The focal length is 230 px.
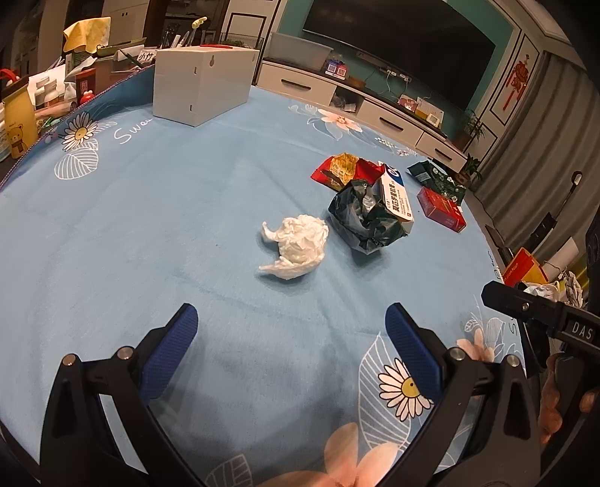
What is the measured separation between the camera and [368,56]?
1409mm

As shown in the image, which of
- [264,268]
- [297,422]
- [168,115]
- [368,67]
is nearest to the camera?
[297,422]

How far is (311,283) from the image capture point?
0.180 metres

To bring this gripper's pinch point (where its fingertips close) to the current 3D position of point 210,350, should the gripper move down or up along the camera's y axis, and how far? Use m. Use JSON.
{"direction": "down", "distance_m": 0.033}

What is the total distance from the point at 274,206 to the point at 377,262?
0.116 meters

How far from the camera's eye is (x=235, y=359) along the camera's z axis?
0.417 feet

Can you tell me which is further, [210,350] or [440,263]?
[440,263]

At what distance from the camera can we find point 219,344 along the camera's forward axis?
130mm

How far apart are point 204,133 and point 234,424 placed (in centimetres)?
33.0

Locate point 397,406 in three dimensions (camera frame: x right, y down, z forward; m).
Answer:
(0.081, 0.125, 0.127)

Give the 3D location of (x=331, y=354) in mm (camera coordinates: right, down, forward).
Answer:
(28, 79, 145)

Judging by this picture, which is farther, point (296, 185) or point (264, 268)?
point (296, 185)

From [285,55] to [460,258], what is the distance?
185.8 centimetres

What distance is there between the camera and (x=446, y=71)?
1.277m

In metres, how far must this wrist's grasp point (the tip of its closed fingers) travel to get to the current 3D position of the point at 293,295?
0.038

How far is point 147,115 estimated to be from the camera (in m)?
0.279

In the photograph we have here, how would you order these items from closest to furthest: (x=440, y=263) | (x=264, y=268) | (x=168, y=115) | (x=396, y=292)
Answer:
1. (x=264, y=268)
2. (x=396, y=292)
3. (x=440, y=263)
4. (x=168, y=115)

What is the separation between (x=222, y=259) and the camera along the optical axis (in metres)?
0.170

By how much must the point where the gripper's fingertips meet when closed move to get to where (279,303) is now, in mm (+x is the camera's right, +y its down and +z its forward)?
(-8, 10, 30)

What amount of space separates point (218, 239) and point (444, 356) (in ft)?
0.559

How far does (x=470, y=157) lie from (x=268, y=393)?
2760 mm

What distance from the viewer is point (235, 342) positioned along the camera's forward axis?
0.440 feet

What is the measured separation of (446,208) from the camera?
0.316 meters

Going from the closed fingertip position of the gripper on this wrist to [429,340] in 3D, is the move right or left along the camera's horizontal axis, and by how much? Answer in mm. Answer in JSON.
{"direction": "right", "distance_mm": 55}

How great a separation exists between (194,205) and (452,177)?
2594 millimetres

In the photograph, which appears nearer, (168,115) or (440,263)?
(440,263)

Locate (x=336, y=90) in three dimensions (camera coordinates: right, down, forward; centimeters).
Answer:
(36.6, -119.5, 152.7)
